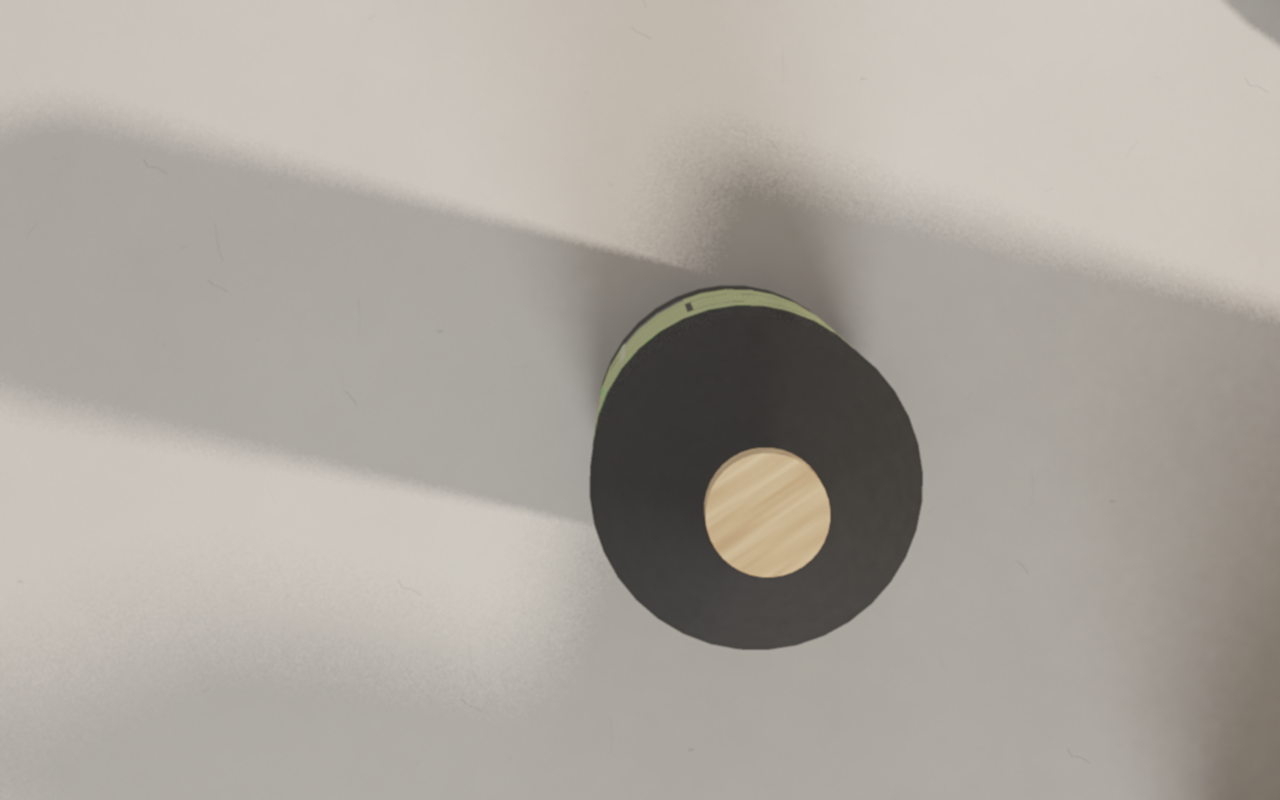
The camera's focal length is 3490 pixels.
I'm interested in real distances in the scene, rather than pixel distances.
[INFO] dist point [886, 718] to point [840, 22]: 230 millimetres
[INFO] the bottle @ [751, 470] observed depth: 839 millimetres
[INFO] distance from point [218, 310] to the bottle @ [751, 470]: 353 millimetres
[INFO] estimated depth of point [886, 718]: 1157 millimetres
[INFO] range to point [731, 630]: 909 millimetres
